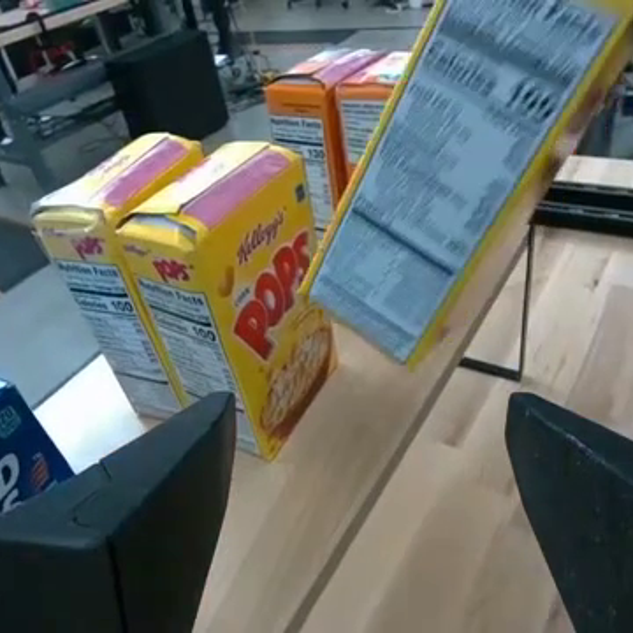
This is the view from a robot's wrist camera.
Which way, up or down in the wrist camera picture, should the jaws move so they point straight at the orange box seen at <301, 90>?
up

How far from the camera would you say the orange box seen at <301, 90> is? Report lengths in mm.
about 307 mm

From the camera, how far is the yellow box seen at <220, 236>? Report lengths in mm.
about 204 mm

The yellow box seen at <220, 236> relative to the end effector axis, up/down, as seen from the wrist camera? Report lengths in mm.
up 14 mm

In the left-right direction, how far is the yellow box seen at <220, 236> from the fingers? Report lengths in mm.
left 49 mm

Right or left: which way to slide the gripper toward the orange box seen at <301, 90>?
left

